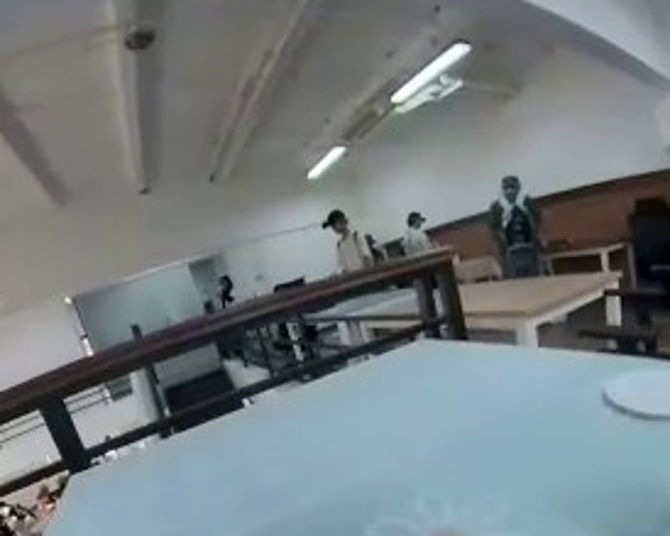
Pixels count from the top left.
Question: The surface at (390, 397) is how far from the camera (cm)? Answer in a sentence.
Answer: From the viewpoint of this photo, the surface at (390, 397) is 65.6 cm away.

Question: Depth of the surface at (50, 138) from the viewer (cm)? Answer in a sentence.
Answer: The surface at (50, 138) sits 395.9 cm from the camera.

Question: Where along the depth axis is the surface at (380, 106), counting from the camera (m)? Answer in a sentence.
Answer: Relative to the camera, the surface at (380, 106) sits at a depth of 4.745 m.

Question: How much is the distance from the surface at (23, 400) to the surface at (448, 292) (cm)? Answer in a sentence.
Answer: Measured in 3D, the distance from the surface at (23, 400) to the surface at (448, 292) is 130.8 cm.

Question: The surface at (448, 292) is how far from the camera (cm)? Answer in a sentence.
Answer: The camera sees the surface at (448, 292) at a depth of 128.4 cm.

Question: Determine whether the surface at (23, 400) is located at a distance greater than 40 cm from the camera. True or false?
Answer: True

